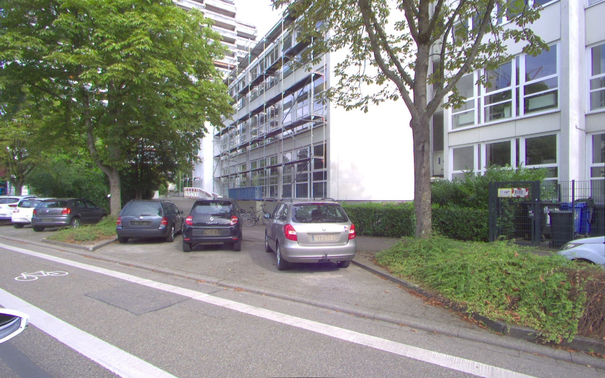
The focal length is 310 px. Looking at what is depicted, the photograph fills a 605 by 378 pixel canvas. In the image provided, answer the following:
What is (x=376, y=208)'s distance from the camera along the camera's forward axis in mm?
12025

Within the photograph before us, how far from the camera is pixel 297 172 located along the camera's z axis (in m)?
18.2

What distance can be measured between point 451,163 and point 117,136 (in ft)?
54.8

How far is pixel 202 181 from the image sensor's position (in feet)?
102

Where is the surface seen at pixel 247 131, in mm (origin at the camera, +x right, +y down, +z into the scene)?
(-4443, -4947, 24979)

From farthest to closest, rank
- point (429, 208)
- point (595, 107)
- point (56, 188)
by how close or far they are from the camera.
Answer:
point (56, 188) → point (595, 107) → point (429, 208)

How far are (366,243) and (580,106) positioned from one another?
11448 mm

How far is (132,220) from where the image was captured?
377 inches

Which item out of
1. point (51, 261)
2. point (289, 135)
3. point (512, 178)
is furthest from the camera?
point (289, 135)

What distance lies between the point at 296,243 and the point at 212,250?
4.13 m

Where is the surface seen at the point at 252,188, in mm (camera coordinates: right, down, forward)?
(-3252, -363, 19975)

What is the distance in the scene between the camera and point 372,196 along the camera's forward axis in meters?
16.7

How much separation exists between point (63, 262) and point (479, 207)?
12032 mm

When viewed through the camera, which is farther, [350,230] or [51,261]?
[51,261]

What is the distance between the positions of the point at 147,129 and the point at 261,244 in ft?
26.6

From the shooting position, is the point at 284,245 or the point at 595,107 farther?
the point at 595,107

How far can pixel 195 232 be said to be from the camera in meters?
8.64

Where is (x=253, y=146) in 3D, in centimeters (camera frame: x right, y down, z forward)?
(-397, -377, 2490)

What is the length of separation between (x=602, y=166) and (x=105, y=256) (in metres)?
18.9

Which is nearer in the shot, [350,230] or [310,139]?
[350,230]

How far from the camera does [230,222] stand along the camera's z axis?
28.9ft

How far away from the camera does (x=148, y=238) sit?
11526 millimetres

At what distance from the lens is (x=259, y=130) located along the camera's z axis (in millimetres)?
23354
